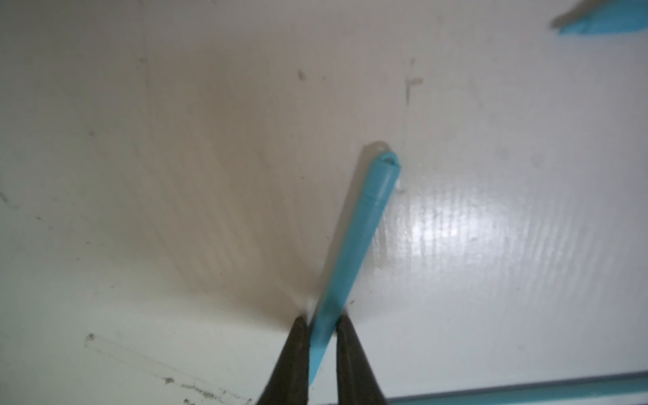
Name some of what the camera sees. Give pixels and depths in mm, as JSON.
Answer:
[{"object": "white tabletop", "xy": [175, 175], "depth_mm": 72}, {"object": "slim blue plastic stylus", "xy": [361, 224], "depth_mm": 73}]

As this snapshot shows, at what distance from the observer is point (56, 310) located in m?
0.10

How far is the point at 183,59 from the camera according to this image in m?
0.06

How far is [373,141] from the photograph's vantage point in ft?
0.21

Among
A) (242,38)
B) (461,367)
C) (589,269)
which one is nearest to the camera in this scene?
(242,38)

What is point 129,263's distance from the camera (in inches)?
3.46

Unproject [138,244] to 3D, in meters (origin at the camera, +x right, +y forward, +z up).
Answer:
(-0.069, 0.084, -0.015)

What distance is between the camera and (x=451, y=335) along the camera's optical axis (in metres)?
0.10

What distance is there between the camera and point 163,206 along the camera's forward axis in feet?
0.25

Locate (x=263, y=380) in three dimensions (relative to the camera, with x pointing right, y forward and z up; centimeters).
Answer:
(-3.0, 11.5, -8.5)

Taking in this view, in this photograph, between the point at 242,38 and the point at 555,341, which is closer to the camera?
the point at 242,38

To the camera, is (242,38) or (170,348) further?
(170,348)

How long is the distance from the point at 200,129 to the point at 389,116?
0.177 feet

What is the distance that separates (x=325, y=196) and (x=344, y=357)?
0.05 metres

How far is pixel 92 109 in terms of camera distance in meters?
0.07

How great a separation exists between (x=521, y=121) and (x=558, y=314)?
7.7 centimetres

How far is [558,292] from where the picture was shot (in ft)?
0.27
